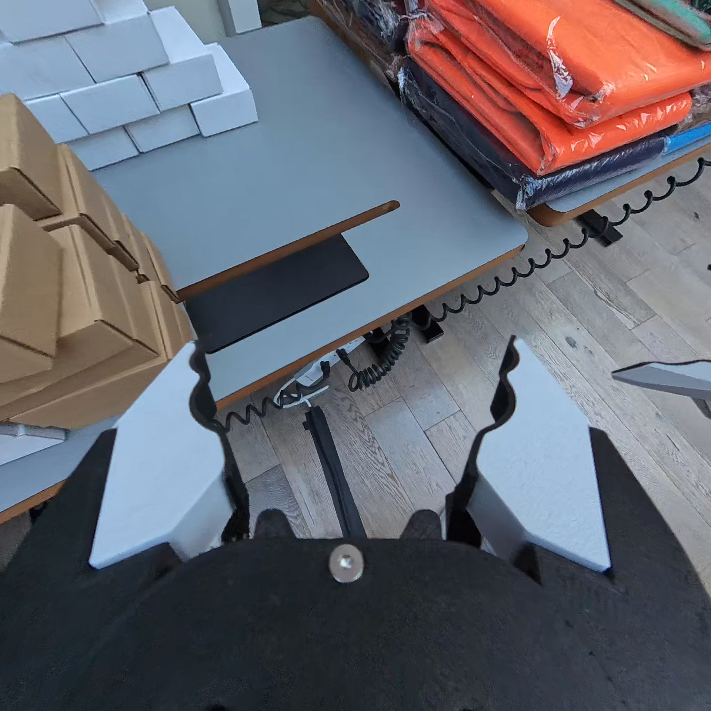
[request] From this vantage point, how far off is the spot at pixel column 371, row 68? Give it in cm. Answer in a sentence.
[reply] The spot at pixel column 371, row 68 has a depth from the camera of 62.8 cm.
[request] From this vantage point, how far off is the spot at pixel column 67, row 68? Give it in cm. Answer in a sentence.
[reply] The spot at pixel column 67, row 68 has a depth from the camera of 39.0 cm.
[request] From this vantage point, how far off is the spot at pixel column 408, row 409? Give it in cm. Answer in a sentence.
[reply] The spot at pixel column 408, row 409 has a depth from the camera of 110.7 cm.
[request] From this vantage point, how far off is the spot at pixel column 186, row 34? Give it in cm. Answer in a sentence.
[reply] The spot at pixel column 186, row 34 has a depth from the camera of 46.7 cm.
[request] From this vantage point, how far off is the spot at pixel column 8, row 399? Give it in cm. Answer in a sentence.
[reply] The spot at pixel column 8, row 399 has a depth from the camera of 23.5 cm.
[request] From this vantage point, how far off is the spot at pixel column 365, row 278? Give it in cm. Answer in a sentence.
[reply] The spot at pixel column 365, row 278 has a depth from the camera of 44.6 cm.
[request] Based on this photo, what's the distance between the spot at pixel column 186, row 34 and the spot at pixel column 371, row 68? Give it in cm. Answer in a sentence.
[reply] The direct distance between the spot at pixel column 186, row 34 and the spot at pixel column 371, row 68 works out to 35.3 cm.
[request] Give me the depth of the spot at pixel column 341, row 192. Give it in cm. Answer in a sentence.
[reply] In this image, the depth of the spot at pixel column 341, row 192 is roughly 50.5 cm.
